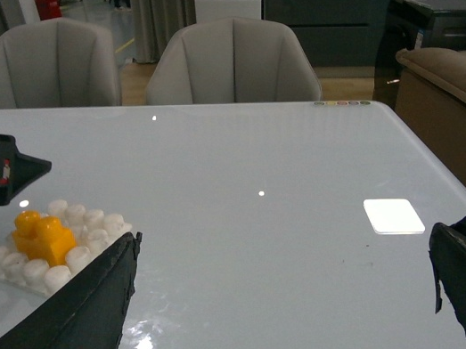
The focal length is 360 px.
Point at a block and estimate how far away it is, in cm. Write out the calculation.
Location: (42, 236)
Edge pixels: (14, 229), (73, 246)
Span in the image = sqrt((73 - 14)**2 + (246 - 229)**2) = 61 px
Actual span ~ 6.7 cm
Depth = focal length * actual span / span in the image = 360 * 6.7 / 61 = 39.5 cm
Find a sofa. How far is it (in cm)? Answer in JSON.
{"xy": [462, 89], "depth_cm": 119.4}
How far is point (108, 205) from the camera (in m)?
0.543
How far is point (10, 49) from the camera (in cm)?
103.2
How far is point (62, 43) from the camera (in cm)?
102.8
